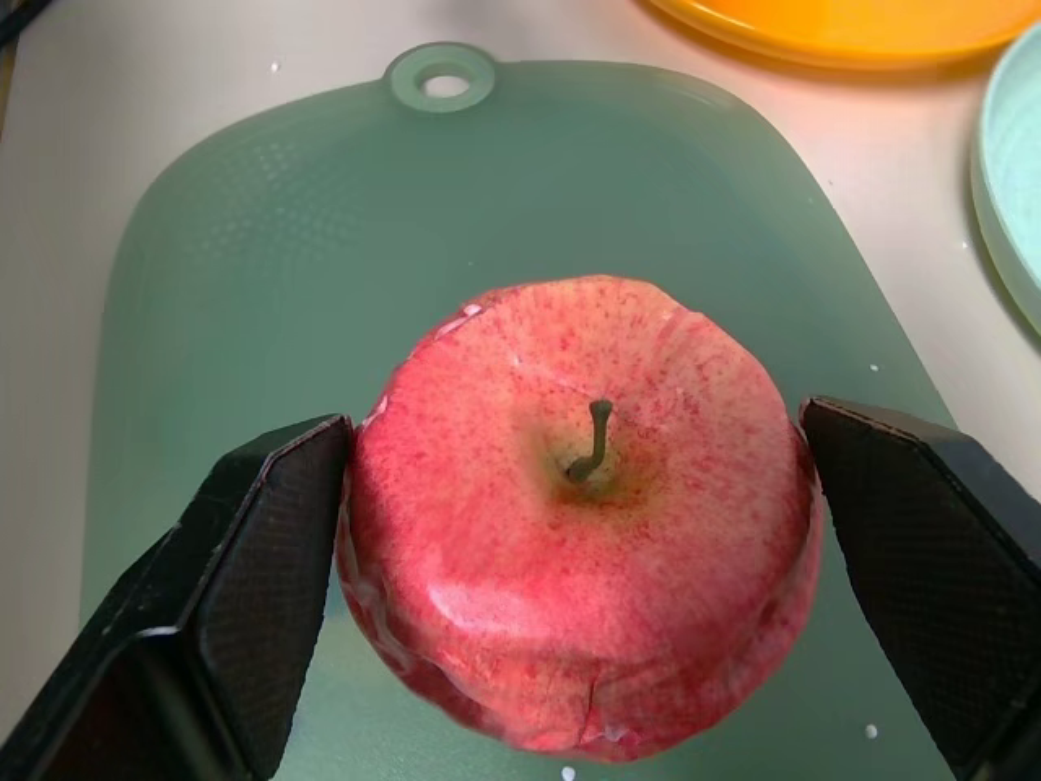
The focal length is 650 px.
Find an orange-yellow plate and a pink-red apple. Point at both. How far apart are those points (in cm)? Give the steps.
Orange-yellow plate: at (890, 47), depth ≈ 21.7 cm
Pink-red apple: at (588, 593), depth ≈ 7.5 cm
Difference in the image plane ≈ 18.5 cm
Depth difference = 21.7 - 7.5 = 14.2 cm
Total distance = √(difference in the image plane² + depth difference²) = √(18.5² + 14.2²) = 23.3 cm
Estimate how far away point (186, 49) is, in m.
0.230
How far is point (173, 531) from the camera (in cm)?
6.4
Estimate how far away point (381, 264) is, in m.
0.187
